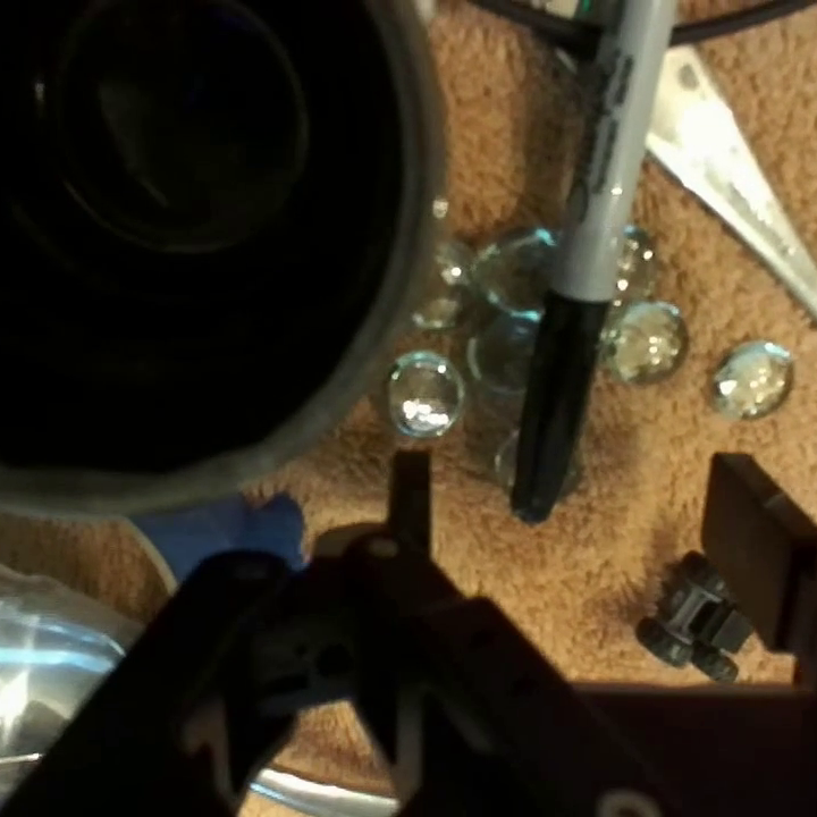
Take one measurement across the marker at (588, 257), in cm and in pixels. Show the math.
Actual size: about 1.1 cm
Edge pixels: (557, 251), (617, 264)
Apparent size = sqrt((617 - 557)^2 + (264 - 251)^2) = 61 px
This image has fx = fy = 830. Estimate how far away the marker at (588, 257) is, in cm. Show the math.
Depth = focal length * actual size / apparent size = 830 * 1.1 / 61 = 15.0 cm
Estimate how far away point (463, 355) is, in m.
0.17
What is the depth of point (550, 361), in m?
0.16
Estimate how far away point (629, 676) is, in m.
0.21
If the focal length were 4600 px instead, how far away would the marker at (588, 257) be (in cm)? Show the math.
Depth = focal length * actual size / apparent size = 4600 * 1.1 / 61 = 83.0 cm
